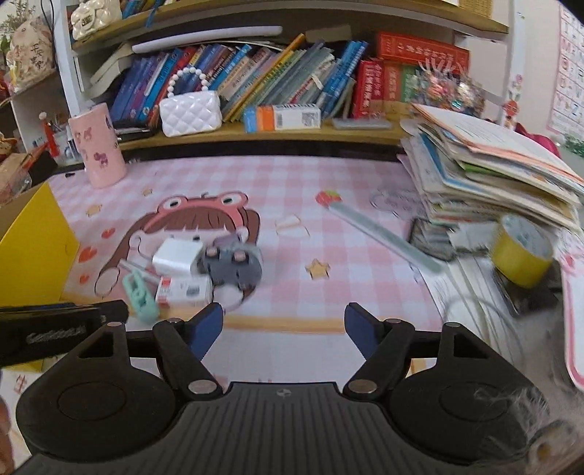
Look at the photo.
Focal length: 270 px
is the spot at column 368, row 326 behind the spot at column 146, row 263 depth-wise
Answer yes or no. no
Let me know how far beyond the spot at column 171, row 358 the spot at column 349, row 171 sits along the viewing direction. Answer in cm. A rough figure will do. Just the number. 39
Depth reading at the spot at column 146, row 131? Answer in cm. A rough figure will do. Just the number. 55
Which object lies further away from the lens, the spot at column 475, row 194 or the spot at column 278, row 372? spot at column 475, row 194
